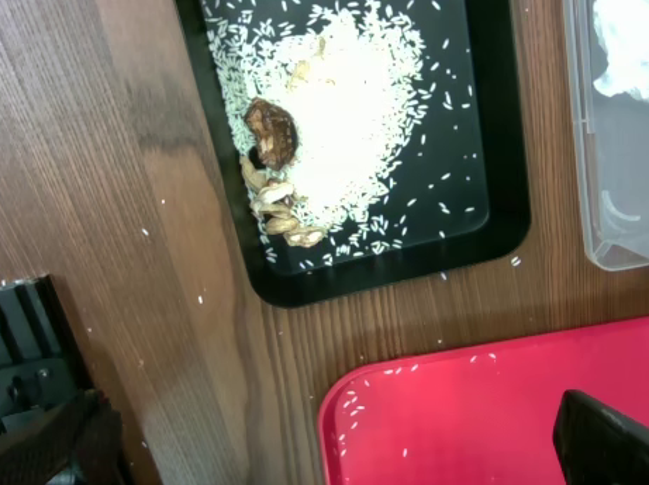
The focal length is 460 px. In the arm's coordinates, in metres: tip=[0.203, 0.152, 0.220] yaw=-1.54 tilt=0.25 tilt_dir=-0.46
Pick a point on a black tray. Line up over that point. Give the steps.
Black tray: at (484, 235)
Going straight down, the gripper lands at: (297, 223)
Error right in the picture ~ 0.139 m
Error up in the picture ~ -0.010 m
Picture right, in the arm's axes = (cos(yaw), sin(yaw)) = (cos(-1.54), sin(-1.54)) = (0.031, -1.000)
Picture up, in the arm's axes = (-sin(yaw), cos(yaw)) = (1.000, 0.031)
Move = error right * picture right + error up * picture up = 0.139 * (0.031, -1.000) + (-0.010) * (1.000, 0.031) = (-0.006, -0.139) m
Target = tip + move = (0.203, 0.152) + (-0.006, -0.139) = (0.197, 0.013) m
Length of the move = sqrt((-0.006)**2 + (-0.139)**2) = 0.139 m
Already lined up (within 0.02 m)? 0.139 >= 0.02, so no
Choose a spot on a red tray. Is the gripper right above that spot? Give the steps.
Red tray: at (435, 421)
Going straight down, the gripper lands at: (297, 223)
Error right in the picture ~ 0.113 m
Error up in the picture ~ -0.170 m
Picture right, in the arm's axes = (cos(yaw), sin(yaw)) = (cos(-1.54), sin(-1.54)) = (0.031, -1.000)
Picture up, in the arm's axes = (-sin(yaw), cos(yaw)) = (1.000, 0.031)
Move = error right * picture right + error up * picture up = 0.113 * (0.031, -1.000) + (-0.170) * (1.000, 0.031) = (-0.166, -0.118) m
Target = tip + move = (0.203, 0.152) + (-0.166, -0.118) = (0.037, 0.034) m
Length of the move = sqrt((-0.166)**2 + (-0.118)**2) = 0.204 m
Lined up (within 0.02 m)? 0.204 >= 0.02, so no
